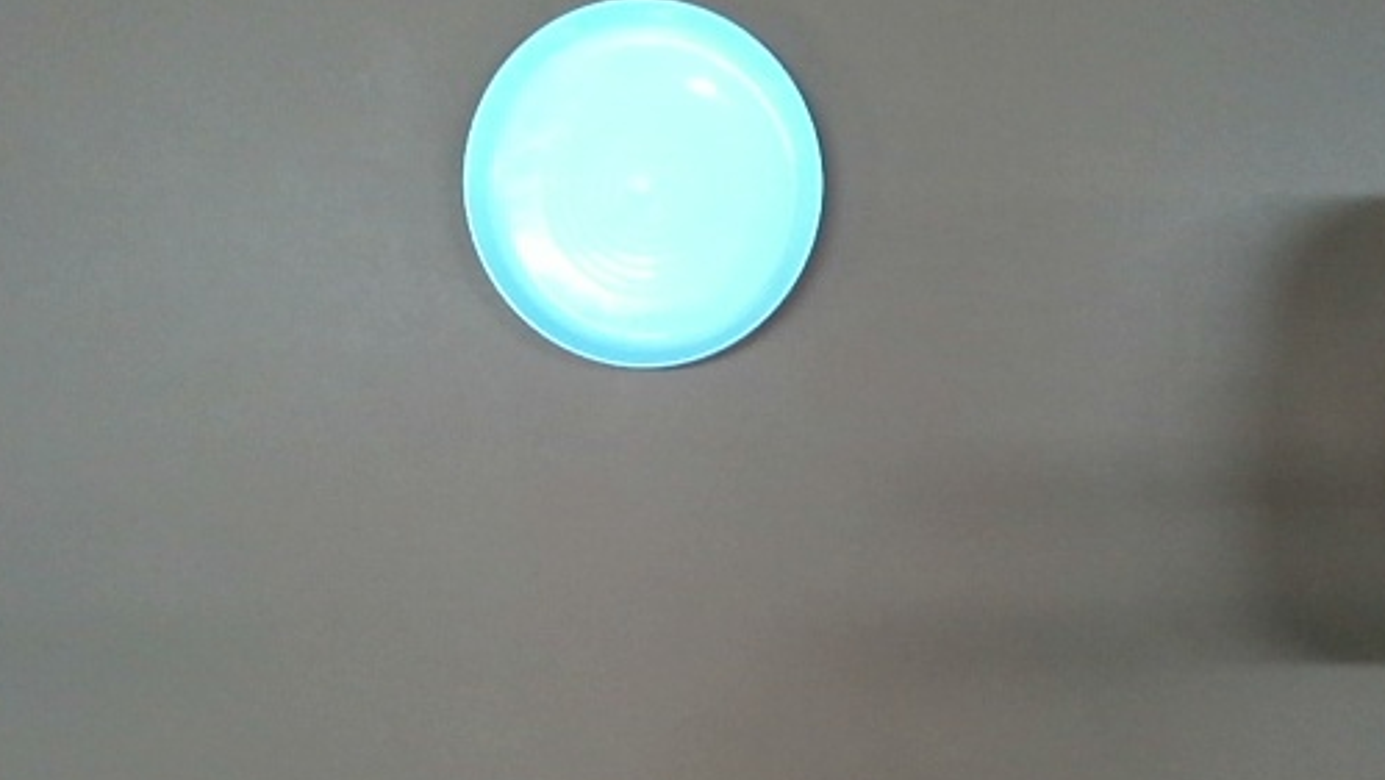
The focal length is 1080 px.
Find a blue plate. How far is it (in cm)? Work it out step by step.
Position in the image: (639, 151)
Edges: (464, 181), (822, 181)
Size in pixels = 822 − 464 = 358 px
Physical size ≈ 18.6 cm
Distance from the camera = focal length × physical size ÷ size in pixels = 1080 × 18.6 ÷ 358 = 56.1 cm
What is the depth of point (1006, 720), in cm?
61.3
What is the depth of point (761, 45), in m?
0.542
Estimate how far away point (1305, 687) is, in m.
0.610
